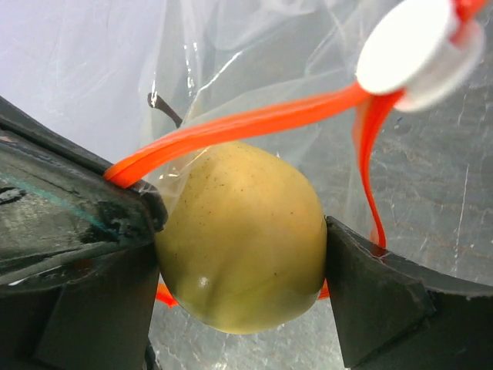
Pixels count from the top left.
(1) Give your best guess for how wide the yellow fruit is.
A. 13.2 cm
B. 9.3 cm
C. 6.6 cm
D. 18.7 cm
Solution: C.
(2) Given the yellow fruit and the zipper strip, return the one farther from the camera.
A. the yellow fruit
B. the zipper strip
Solution: A.
(3) From the zipper strip at pixel [254, 119], how far is the yellow fruit at pixel [243, 235]?
A. 4.6 cm
B. 2.9 cm
C. 7.3 cm
Solution: A.
